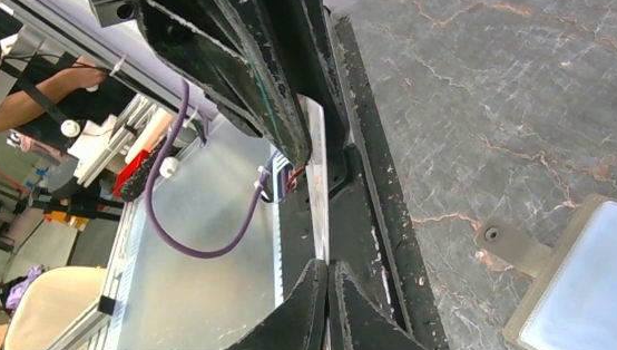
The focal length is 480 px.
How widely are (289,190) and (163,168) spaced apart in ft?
1.417

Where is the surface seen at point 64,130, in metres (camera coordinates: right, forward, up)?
(-0.660, 1.347, 0.117)

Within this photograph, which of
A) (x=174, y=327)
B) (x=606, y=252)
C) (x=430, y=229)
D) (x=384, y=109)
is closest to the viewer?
(x=606, y=252)

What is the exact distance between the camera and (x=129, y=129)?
4.315 ft

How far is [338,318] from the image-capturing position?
0.094 meters

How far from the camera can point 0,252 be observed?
510.8 cm

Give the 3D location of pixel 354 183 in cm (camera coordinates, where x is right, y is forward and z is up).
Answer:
(4.6, 47.4, -0.9)

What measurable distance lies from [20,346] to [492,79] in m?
1.329

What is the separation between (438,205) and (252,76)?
25.8 centimetres

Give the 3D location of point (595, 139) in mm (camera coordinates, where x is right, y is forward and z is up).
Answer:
(188, 306, 23)

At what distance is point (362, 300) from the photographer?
103 millimetres

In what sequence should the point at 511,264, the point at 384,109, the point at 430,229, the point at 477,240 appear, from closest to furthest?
the point at 511,264 → the point at 477,240 → the point at 430,229 → the point at 384,109

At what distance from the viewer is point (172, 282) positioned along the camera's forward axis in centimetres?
66.5

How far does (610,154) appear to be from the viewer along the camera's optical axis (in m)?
0.293

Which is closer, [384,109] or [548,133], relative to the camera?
[548,133]

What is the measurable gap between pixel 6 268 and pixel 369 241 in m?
5.720

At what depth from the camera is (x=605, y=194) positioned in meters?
0.282

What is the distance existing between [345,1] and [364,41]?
7.23 inches

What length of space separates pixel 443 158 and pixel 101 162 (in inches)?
48.05

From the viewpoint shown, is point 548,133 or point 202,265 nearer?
point 548,133

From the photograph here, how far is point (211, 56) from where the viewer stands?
178 mm

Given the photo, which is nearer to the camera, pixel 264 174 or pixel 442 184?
pixel 442 184

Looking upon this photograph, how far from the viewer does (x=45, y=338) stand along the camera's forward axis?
1.279 meters
